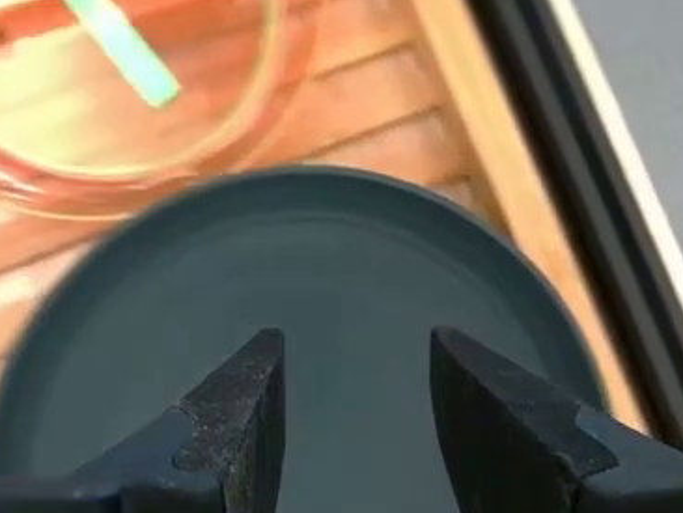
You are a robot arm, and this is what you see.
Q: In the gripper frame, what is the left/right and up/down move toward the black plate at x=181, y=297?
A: left: 2.1 inches, down: 1.3 inches
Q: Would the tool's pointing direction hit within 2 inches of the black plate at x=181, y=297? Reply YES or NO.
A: NO
